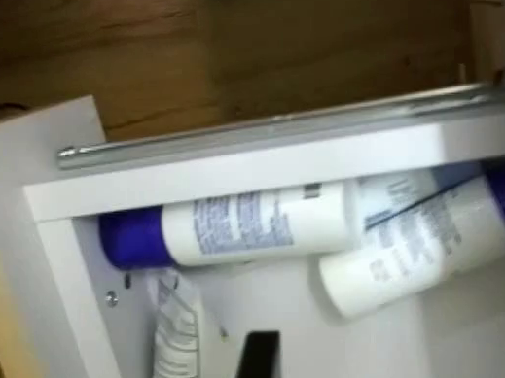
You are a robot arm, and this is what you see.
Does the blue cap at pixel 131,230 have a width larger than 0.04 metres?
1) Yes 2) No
2
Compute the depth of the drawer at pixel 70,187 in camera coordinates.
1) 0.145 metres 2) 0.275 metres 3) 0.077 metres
2
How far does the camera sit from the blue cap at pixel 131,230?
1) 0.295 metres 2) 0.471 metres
1
